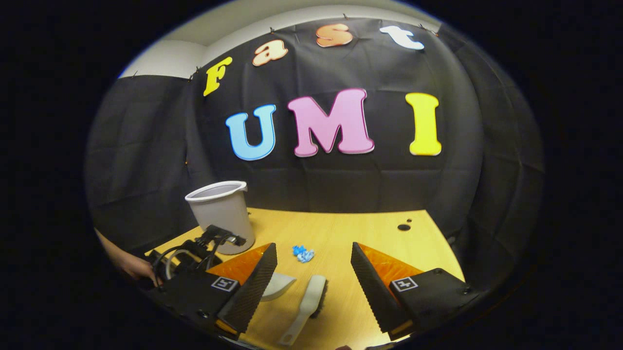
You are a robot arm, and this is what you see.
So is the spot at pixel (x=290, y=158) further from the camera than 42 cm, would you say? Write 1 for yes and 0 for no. 1
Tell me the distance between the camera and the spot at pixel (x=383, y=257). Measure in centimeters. about 10.3 cm
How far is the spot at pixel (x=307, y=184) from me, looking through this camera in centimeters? about 70.1 cm
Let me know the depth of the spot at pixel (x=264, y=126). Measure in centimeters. about 68.6 cm
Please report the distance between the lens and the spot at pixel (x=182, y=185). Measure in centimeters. about 84.2 cm
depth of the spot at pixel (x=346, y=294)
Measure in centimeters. about 26.0 cm
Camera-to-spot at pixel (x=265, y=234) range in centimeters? about 56.8 cm
